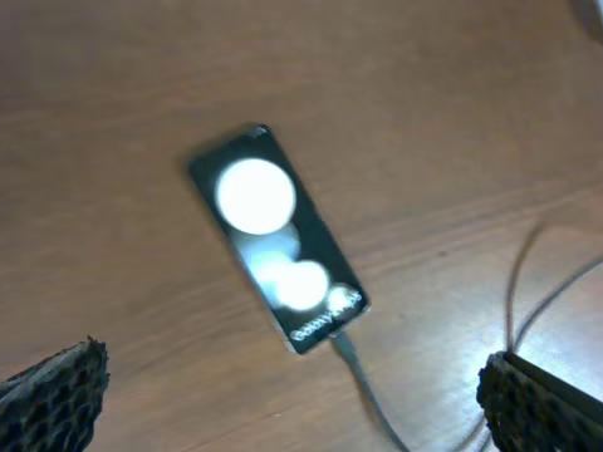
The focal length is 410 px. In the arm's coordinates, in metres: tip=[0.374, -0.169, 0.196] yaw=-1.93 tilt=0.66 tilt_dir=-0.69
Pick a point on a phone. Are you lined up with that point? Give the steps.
Phone: at (285, 250)
Where the gripper would land if lowered vertically: (230, 317)
Offset right in the picture: about 0.039 m
Offset up in the picture: about 0.049 m
Picture right, in the arm's axes = (cos(yaw), sin(yaw)) = (cos(-1.93), sin(-1.93)) = (-0.352, -0.936)
Picture up, in the arm's axes = (-sin(yaw), cos(yaw)) = (0.936, -0.352)
Move = offset right * picture right + offset up * picture up = 0.039 * (-0.352, -0.936) + 0.049 * (0.936, -0.352) = (0.032, -0.054) m
Goal = tip + move = (0.374, -0.169) + (0.032, -0.054) = (0.406, -0.223) m
Length of the move = sqrt(0.032^2 + (-0.054)^2) = 0.063 m
Lined up (within 0.02 m)? 0.063 >= 0.02, so no
